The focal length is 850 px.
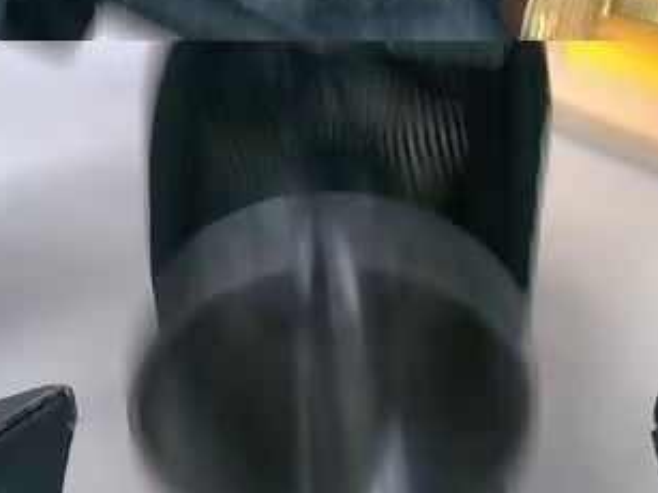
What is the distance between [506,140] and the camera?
12.9 centimetres

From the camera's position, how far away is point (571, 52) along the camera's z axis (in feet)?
1.284

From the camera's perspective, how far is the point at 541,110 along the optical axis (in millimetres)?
131

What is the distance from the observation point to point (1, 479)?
0.246 feet

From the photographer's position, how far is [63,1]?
12.5cm

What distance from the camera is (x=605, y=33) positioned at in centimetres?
37.6
